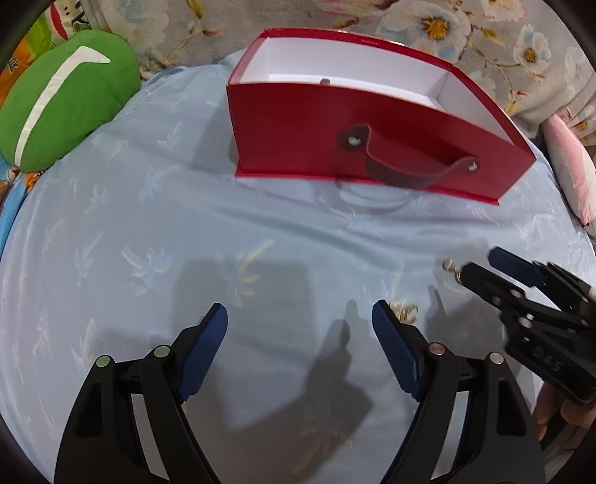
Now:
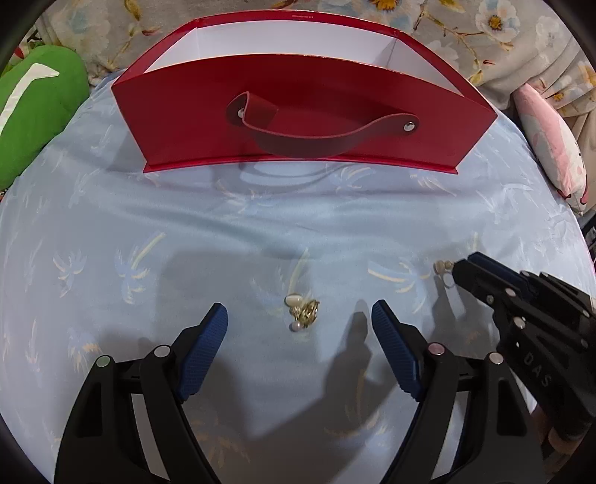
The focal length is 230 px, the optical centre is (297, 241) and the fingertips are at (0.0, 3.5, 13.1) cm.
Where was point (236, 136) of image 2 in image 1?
[338, 158]
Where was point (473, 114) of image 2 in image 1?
[519, 159]
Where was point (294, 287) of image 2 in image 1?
[395, 295]
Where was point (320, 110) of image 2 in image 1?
[413, 147]
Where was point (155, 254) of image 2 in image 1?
[266, 260]
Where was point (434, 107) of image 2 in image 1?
[493, 153]
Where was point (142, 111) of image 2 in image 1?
[255, 118]
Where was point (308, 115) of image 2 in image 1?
[403, 151]
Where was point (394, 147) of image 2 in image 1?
[457, 182]
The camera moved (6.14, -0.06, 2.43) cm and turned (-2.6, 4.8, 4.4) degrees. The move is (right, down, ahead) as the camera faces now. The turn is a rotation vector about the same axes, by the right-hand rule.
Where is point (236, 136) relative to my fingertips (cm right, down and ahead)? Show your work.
Same point in image 1: (338, 158)
Lens distortion: too large to triangulate
Estimated depth ≈ 15.9 cm
Right of the camera ≈ -4.7 cm
Down from the camera ≈ -8.1 cm
From the fingertips = (right, down, depth) - fingertips = (-4.7, -8.1, 15.9) - (0.0, 3.5, 13.1) = (-4.7, -11.6, 2.8) cm
Between the fingers? no
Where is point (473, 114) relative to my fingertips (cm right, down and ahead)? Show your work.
Same point in image 1: (519, 159)
Lens distortion: too large to triangulate
Estimated depth ≈ 13.4 cm
Right of the camera ≈ 15.5 cm
Down from the camera ≈ -11.2 cm
From the fingertips = (right, down, depth) - fingertips = (15.5, -11.2, 13.4) - (0.0, 3.5, 13.1) = (15.5, -14.7, 0.3) cm
Between the fingers? no
